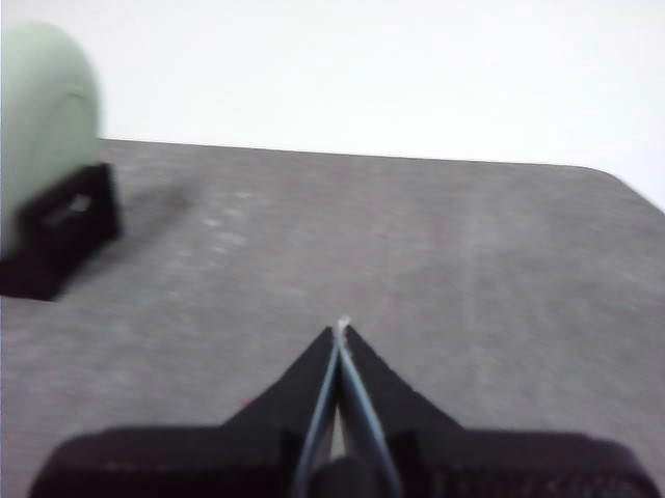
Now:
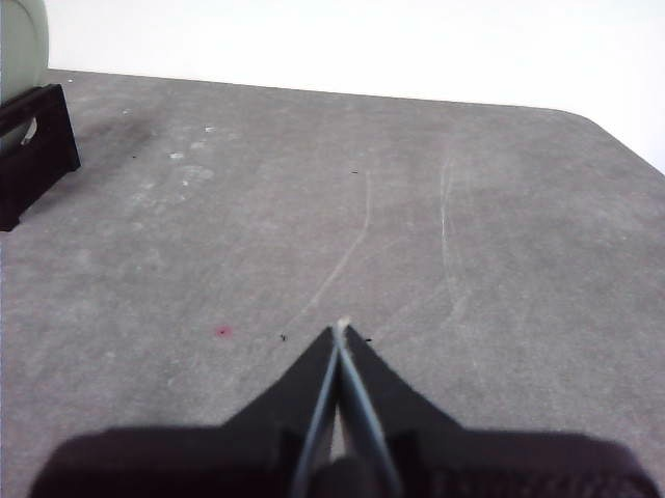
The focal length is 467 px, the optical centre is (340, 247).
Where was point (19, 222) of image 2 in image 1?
[63, 292]
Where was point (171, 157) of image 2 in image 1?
[208, 224]
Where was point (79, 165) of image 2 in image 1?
[121, 234]
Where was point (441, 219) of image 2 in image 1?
[465, 283]
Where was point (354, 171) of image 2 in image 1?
[380, 235]
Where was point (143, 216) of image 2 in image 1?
[179, 284]
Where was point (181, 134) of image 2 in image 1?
[217, 201]
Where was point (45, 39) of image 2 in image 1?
[96, 124]
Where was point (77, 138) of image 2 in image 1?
[120, 208]
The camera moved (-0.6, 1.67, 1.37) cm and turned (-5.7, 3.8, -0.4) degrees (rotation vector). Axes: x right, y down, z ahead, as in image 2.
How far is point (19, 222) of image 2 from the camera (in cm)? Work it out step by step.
Same point in image 1: (63, 292)
Lens distortion: small
With the camera's turn undone = (63, 292) rotated by (5.7, -3.8, 0.4) degrees = (21, 244)
Disparity in y = 244 - 222 = 22 px
Pixels from centre = 244 - 247 = -3 px
Depth = (focal length * move down - pixels from centre * move ahead) / disparity = (467 * 1.67 - (-3) * 1.37) / 22 = (779.89 - (-4.11)) / 22 = 784 / 22 = 35.6 cm
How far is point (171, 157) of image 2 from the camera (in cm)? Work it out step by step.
Same point in image 1: (208, 224)
Lens distortion: small
With the camera's turn undone = (208, 224) rotated by (5.7, -3.8, 0.4) degrees = (173, 175)
Disparity in y = 175 - 157 = 18 px
Pixels from centre = 175 - 247 = -72 px
Depth = (focal length * move down - pixels from centre * move ahead) / disparity = (467 * 1.67 - (-72) * 1.37) / 18 = (779.89 - (-98.64)) / 18 = 878.53 / 18 = 48.8 cm
